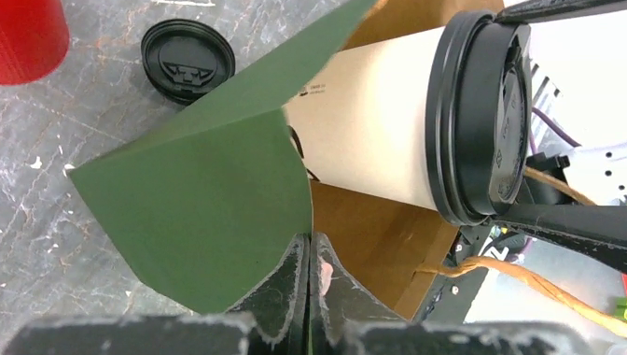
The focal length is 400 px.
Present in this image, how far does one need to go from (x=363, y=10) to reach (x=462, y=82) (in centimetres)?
5.2

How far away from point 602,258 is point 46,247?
1.299 ft

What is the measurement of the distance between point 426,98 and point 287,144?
51 mm

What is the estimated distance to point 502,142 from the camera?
15.5 centimetres

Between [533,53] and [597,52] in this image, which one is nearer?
[597,52]

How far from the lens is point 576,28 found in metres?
0.627

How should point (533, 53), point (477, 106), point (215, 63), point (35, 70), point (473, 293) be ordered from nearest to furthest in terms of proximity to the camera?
point (477, 106), point (35, 70), point (215, 63), point (473, 293), point (533, 53)

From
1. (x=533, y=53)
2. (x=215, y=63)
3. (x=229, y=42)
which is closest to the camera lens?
(x=215, y=63)

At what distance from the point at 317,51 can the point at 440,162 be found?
63 millimetres

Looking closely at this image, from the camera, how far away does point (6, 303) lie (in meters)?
0.327

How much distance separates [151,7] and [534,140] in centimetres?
58.0

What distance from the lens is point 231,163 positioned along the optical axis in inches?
6.35

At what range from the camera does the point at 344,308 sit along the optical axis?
80mm

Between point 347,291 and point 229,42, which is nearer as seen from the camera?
point 347,291

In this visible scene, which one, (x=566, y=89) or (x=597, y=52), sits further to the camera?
(x=566, y=89)

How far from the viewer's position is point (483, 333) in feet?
0.107

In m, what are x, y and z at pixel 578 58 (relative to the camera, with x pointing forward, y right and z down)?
(0.654, 0.430, -0.193)

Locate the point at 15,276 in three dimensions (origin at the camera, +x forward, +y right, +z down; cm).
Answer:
(33.4, -25.1, 8.4)

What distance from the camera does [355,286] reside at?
94 millimetres

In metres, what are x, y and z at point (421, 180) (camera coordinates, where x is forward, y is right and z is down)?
(0.154, 0.041, 0.001)

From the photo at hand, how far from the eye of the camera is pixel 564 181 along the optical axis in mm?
422

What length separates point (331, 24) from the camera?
17.2 cm
